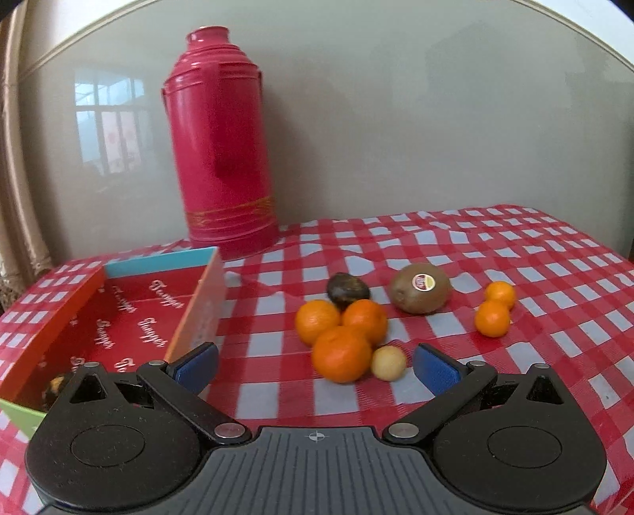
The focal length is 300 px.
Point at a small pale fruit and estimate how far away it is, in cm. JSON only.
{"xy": [389, 363], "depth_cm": 19.1}
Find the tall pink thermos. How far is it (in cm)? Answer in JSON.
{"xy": [221, 142], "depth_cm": 33.7}
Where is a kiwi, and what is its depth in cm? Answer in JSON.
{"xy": [420, 288], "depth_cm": 24.7}
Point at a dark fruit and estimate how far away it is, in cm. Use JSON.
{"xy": [348, 290], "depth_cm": 27.9}
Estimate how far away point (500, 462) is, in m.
0.04
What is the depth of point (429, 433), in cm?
5.9
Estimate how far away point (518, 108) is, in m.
0.46
